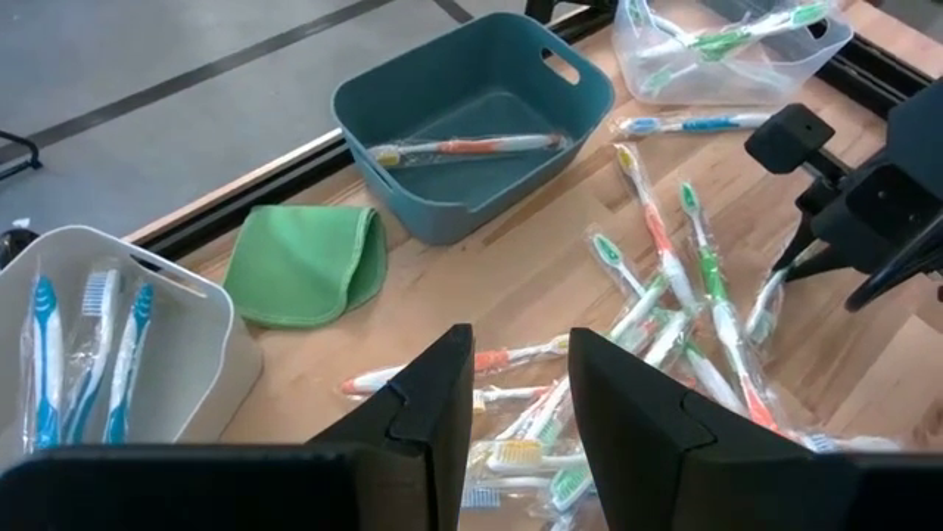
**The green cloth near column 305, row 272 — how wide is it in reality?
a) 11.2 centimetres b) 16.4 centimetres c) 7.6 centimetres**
a) 11.2 centimetres

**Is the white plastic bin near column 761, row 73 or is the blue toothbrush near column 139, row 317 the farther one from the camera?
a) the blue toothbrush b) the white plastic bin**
b) the white plastic bin

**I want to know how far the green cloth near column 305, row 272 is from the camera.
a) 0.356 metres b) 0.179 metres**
a) 0.356 metres

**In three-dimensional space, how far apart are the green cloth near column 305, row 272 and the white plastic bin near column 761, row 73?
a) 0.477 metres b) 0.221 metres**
a) 0.477 metres

